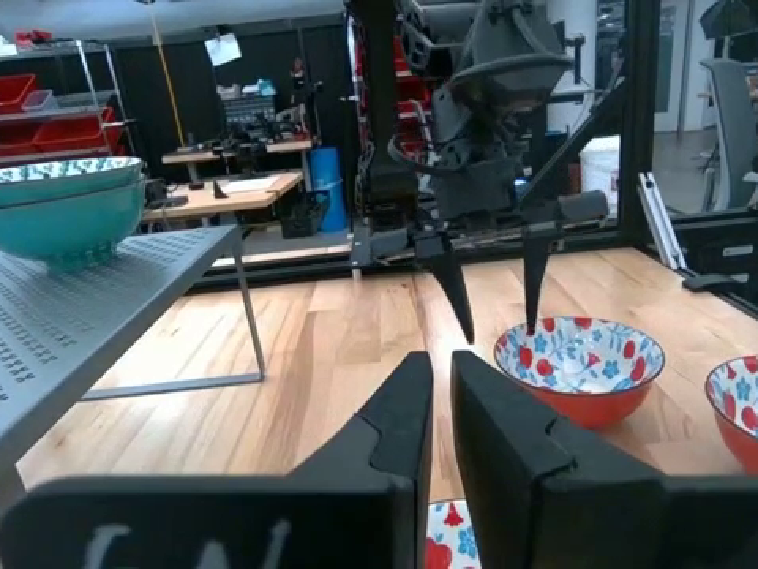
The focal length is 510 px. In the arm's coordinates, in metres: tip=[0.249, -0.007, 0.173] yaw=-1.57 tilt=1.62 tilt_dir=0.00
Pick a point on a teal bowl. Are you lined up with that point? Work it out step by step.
Teal bowl: at (65, 231)
Going straight down, the gripper lands: below the image
Offset right in the image: about -0.233 m
Offset up in the image: about 0.235 m
Image right, in the arm's axes = (cos(yaw), sin(yaw)) = (cos(-1.57), sin(-1.57)) = (0.001, -1.000)
Image up, in the arm's axes = (-sin(yaw), cos(yaw)) = (1.000, 0.001)
Move = offset right * image right + offset up * image up = -0.233 * (0.001, -1.000) + 0.235 * (1.000, 0.001) = (0.235, 0.233) m
Goal = tip + move = (0.249, -0.007) + (0.235, 0.233) = (0.484, 0.226) m
Length of the move = sqrt(0.235^2 + 0.233^2) = 0.331 m
Lined up (within 0.02 m)? 0.331 >= 0.02, so no
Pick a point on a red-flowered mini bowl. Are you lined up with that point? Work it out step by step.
Red-flowered mini bowl: at (588, 362)
Going straight down, the gripper lands: below the image
Offset right in the image: about 0.135 m
Offset up in the image: about 0.289 m
Image right, in the arm's axes = (cos(yaw), sin(yaw)) = (cos(-1.57), sin(-1.57)) = (0.001, -1.000)
Image up, in the arm's axes = (-sin(yaw), cos(yaw)) = (1.000, 0.001)
Move = offset right * image right + offset up * image up = 0.135 * (0.001, -1.000) + 0.289 * (1.000, 0.001) = (0.289, -0.135) m
Goal = tip + move = (0.249, -0.007) + (0.289, -0.135) = (0.538, -0.142) m
Length of the move = sqrt(0.289^2 + (-0.135)^2) = 0.319 m
Lined up (within 0.02 m)? 0.319 >= 0.02, so no
